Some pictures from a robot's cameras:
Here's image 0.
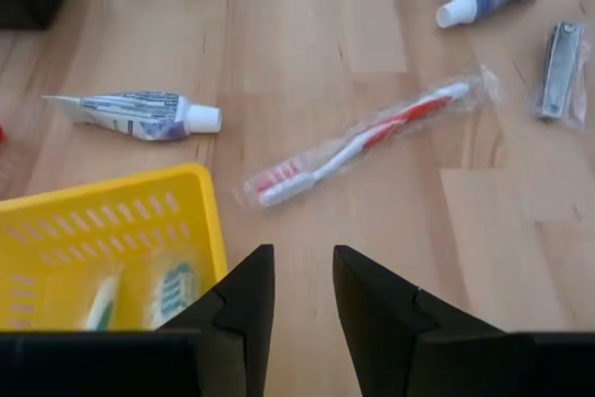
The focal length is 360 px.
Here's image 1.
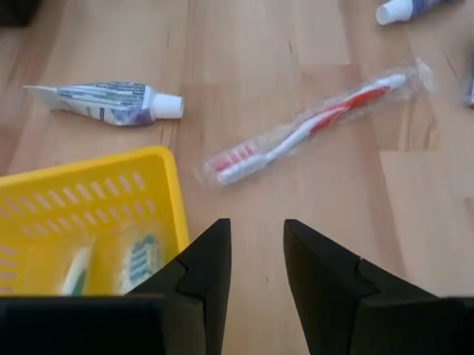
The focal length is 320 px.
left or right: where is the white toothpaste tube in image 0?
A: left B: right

A

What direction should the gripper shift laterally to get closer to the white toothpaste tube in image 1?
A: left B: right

A

